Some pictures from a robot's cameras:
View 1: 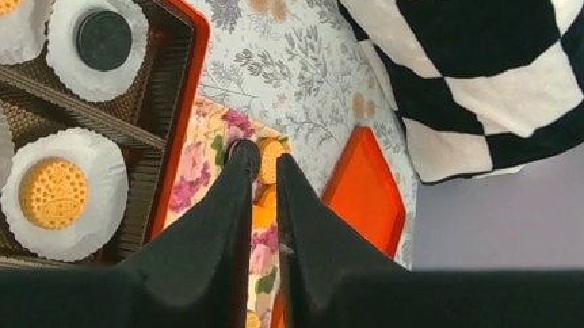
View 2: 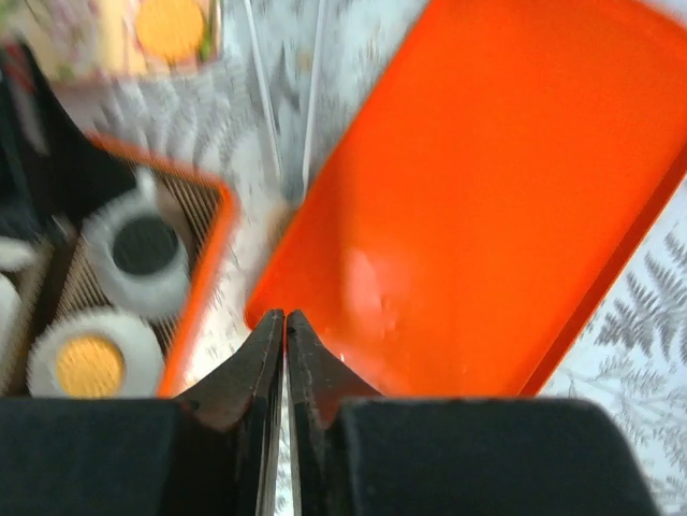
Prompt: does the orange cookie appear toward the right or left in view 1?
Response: left

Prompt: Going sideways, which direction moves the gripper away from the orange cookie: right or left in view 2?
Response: right

